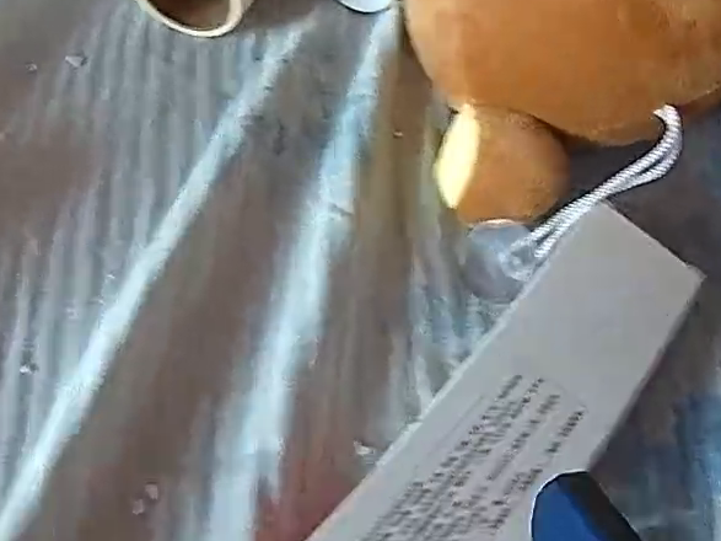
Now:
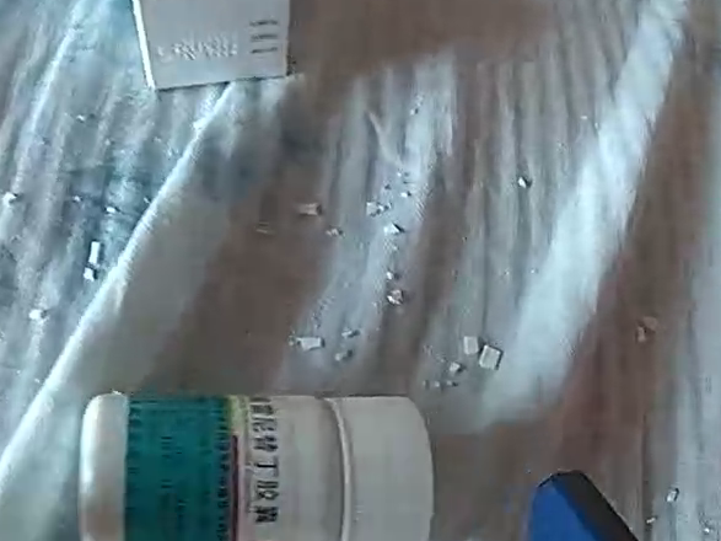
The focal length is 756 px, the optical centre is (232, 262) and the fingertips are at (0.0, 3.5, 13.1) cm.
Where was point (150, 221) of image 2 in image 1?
out of view
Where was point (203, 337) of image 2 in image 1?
out of view
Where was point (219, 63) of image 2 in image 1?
out of view
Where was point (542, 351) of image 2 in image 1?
[17, 540]
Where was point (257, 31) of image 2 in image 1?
out of view
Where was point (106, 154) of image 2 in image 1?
out of view
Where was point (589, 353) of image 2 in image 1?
[70, 535]
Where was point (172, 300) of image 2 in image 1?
out of view
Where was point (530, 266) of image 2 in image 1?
[22, 454]
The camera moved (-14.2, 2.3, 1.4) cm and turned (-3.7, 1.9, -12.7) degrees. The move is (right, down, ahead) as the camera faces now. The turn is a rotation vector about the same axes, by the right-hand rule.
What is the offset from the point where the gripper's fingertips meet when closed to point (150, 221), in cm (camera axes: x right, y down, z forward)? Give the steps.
Match in image 1: out of view, so can't triangulate
Estimated depth ≈ 15.9 cm
Right of the camera = (x − centre x) × depth / focal length = (150 − 232) × 15.9 / 756 = -1.7 cm
Down from the camera = (y − centre y) × depth / focal length = (221 − 262) × 15.9 / 756 = -0.9 cm
From the fingertips = (right, down, depth) − fingertips = (-1.7, -0.9, 15.9) − (0.0, 3.5, 13.1) = (-1.7, -4.4, 2.8) cm
Between the fingers? no
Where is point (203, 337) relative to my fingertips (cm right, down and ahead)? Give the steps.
Match in image 1: out of view, so can't triangulate
Estimated depth ≈ 15.3 cm
Right of the camera = (x − centre x) × depth / focal length = (203 − 232) × 15.3 / 756 = -0.6 cm
Down from the camera = (y − centre y) × depth / focal length = (337 − 262) × 15.3 / 756 = 1.5 cm
From the fingertips = (right, down, depth) − fingertips = (-0.6, 1.5, 15.3) − (0.0, 3.5, 13.1) = (-0.6, -2.0, 2.2) cm
Between the fingers? no
